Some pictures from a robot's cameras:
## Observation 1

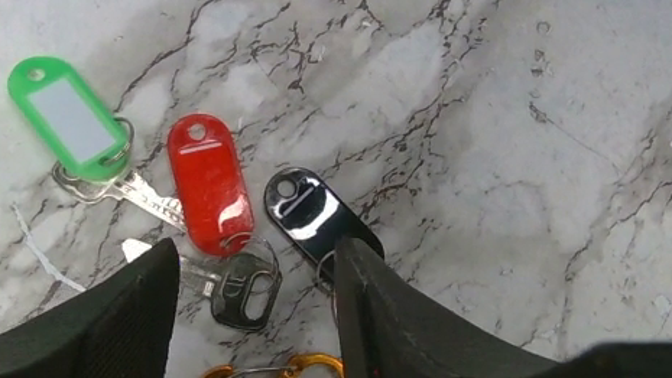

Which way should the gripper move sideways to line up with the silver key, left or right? Left
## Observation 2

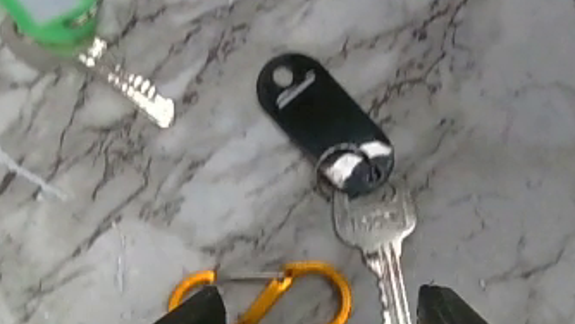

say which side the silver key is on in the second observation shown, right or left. Right
